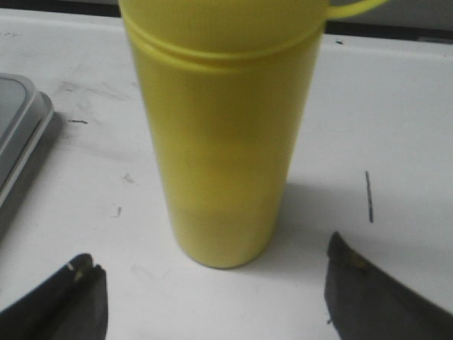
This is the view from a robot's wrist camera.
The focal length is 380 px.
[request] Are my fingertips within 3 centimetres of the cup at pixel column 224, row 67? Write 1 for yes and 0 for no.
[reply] 0
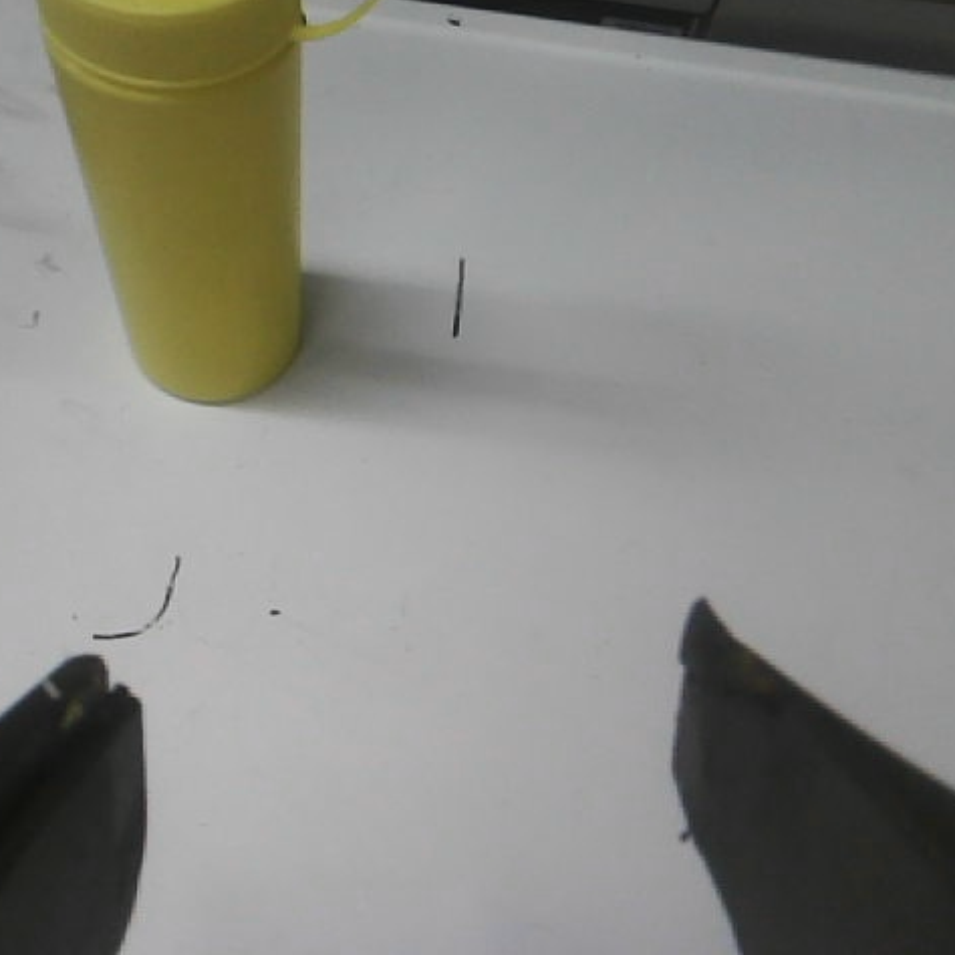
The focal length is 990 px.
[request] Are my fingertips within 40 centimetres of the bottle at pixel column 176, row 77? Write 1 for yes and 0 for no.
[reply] 1
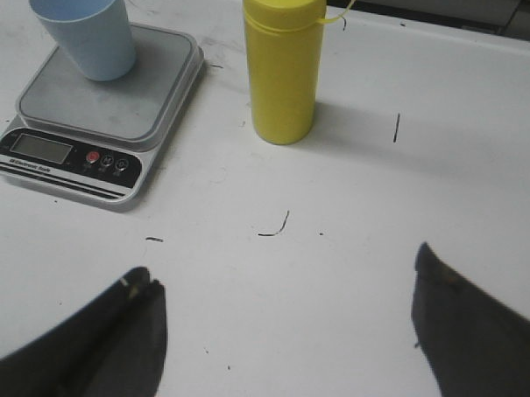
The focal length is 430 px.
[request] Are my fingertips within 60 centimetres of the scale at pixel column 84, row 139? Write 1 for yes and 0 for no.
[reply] 1
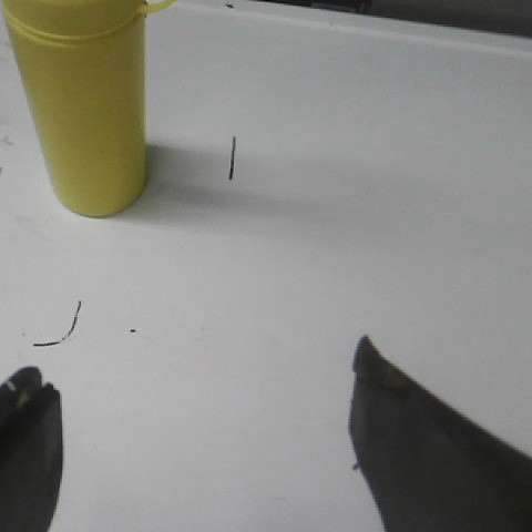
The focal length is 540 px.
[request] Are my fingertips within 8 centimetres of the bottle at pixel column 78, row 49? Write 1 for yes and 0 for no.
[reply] 0
